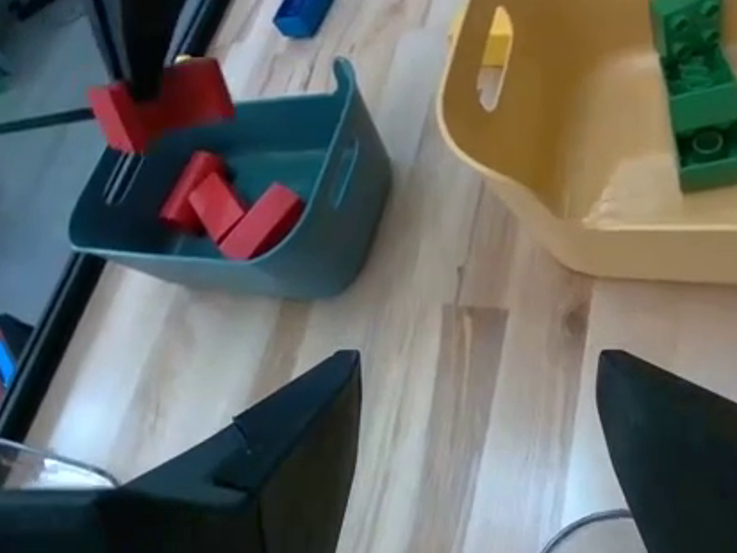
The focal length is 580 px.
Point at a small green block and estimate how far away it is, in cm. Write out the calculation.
Location: (711, 147)
Opposite edges: (706, 129), (716, 185)
Apparent span = √((716 - 706)² + (185 - 129)²) = 57 px
Physical span ≈ 2.9 cm
Distance = focal length · physical span / apparent span = 580 · 2.9 / 57 = 29.5 cm
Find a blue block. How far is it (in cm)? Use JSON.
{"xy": [306, 4], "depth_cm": 49.8}
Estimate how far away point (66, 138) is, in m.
2.293
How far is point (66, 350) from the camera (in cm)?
45.7
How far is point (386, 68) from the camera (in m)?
0.452
